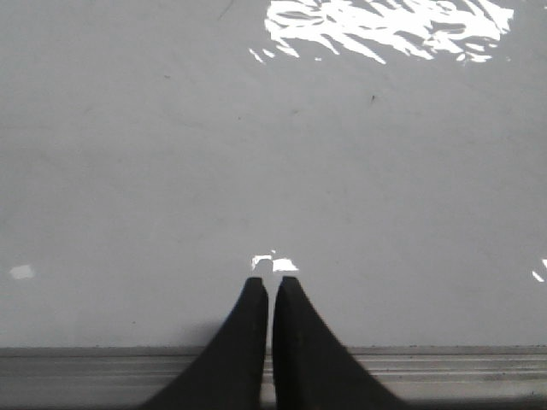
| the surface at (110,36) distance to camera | 6.3 in |
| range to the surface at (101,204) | 6.1 in |
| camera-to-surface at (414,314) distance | 6.4 in |
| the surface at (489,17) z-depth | 6.8 in |
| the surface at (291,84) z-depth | 6.5 in |
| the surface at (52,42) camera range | 6.2 in |
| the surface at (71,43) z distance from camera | 6.2 in |
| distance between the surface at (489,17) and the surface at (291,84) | 3.4 in |
